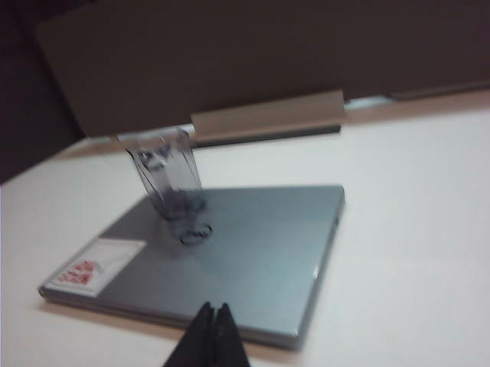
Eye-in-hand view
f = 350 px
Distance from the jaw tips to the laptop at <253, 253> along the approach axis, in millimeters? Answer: 212 millimeters more.
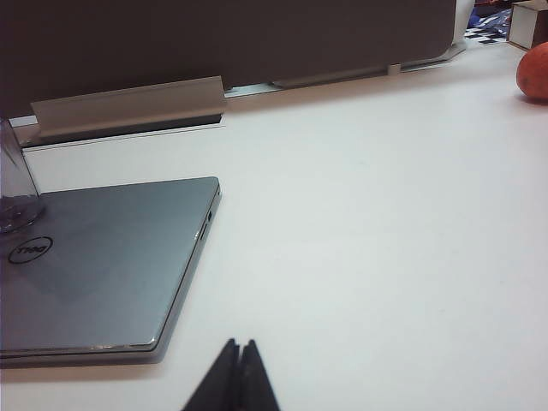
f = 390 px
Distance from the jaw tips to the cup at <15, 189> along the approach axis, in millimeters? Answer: 272 millimeters more.
